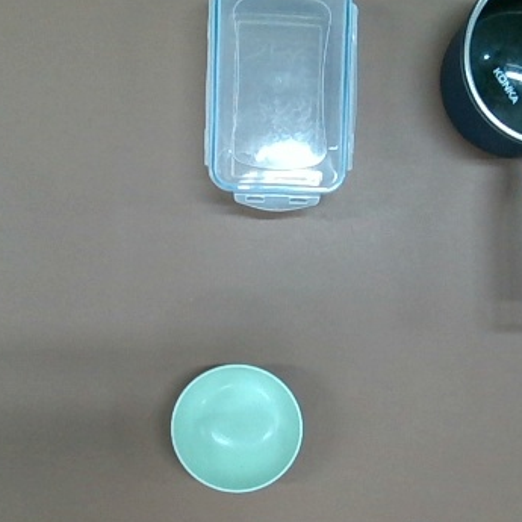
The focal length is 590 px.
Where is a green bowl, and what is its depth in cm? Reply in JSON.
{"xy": [236, 419], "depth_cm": 63.5}
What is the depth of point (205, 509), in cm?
65.2
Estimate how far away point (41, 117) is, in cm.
60.8
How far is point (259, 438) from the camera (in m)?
0.64
